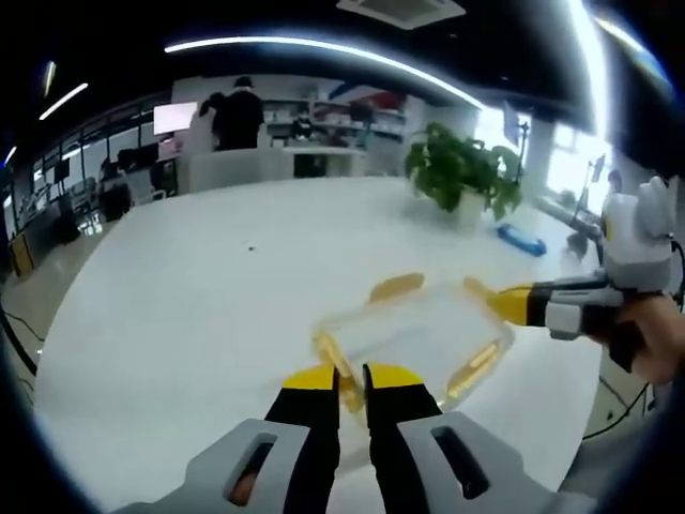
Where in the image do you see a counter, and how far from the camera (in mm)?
[241, 167], 819 mm

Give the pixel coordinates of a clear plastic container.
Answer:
(412,330)

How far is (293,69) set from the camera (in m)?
2.604

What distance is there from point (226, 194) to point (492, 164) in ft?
3.008

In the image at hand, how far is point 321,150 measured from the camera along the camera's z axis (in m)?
2.496

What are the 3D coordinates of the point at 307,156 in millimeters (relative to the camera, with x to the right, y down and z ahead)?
(-531, -1313, 2684)

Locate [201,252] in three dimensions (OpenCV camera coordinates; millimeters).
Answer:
(-299, -14, 393)

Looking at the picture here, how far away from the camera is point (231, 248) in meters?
0.412

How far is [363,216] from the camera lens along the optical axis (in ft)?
2.022

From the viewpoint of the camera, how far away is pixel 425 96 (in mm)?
3385

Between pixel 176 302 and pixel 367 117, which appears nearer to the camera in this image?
pixel 176 302

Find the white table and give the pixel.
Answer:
[182,289]

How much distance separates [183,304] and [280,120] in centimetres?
356.7

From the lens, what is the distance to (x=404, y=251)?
1.505ft

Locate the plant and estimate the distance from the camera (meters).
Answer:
(462, 177), 0.521 meters

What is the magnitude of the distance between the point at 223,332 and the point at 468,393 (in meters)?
0.294

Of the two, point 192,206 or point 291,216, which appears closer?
point 291,216

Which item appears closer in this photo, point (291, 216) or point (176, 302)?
point (176, 302)

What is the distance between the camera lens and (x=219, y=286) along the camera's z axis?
31.1cm

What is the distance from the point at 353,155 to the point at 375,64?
2.082 meters

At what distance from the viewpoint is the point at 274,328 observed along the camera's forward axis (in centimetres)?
25.9
